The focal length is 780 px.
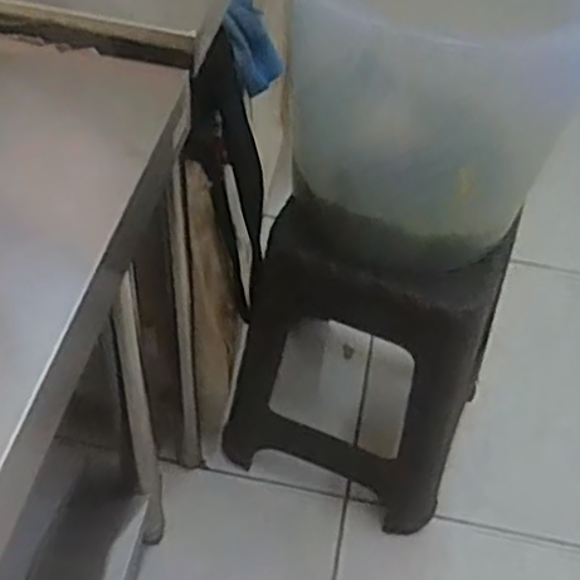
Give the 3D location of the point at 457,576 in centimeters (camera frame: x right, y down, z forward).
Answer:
(25.6, 43.9, 117.8)

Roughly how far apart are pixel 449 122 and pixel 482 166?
6.9cm

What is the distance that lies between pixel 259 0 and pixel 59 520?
746 mm

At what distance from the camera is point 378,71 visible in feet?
2.586

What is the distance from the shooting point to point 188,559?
116.0cm

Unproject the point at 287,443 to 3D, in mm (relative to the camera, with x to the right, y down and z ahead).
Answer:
(-4, 234, 1180)

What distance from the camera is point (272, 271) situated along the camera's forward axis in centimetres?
99.7

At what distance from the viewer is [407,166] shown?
842 millimetres

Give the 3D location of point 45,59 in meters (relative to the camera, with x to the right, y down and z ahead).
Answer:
(-0.193, -0.182, 0.625)

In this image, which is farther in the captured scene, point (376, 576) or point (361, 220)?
point (376, 576)

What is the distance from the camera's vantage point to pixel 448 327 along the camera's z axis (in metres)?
0.921

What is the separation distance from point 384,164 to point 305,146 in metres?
0.092

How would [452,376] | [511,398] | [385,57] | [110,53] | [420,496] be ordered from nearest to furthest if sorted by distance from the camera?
[110,53]
[385,57]
[452,376]
[420,496]
[511,398]

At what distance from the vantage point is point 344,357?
1462 mm

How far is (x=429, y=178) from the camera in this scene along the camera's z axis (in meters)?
0.848

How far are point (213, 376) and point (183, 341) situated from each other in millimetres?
125

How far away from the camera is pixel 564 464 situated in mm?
1376

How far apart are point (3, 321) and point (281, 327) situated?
57.0 centimetres

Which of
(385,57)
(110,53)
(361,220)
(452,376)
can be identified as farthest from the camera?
(452,376)

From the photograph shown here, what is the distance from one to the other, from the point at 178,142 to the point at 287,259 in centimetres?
36.0

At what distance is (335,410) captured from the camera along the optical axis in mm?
1453

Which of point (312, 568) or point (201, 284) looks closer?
point (201, 284)

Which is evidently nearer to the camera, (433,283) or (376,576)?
(433,283)
